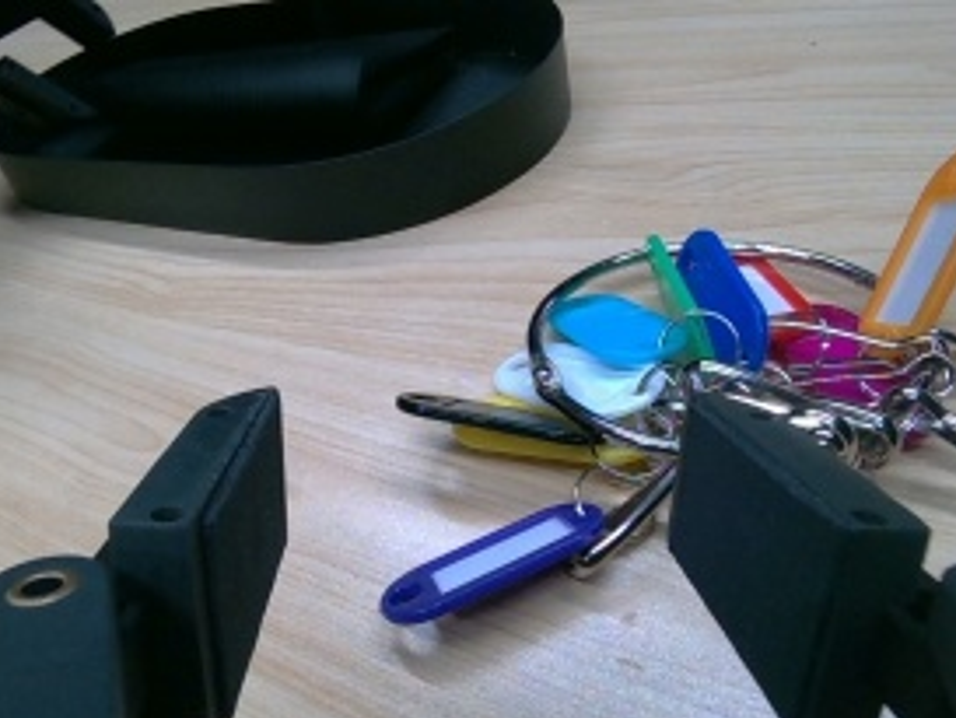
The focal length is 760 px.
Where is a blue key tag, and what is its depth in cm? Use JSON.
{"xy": [537, 544], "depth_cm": 14.9}
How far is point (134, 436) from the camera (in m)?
0.218
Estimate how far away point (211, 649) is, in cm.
7.3
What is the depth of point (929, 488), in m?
0.148
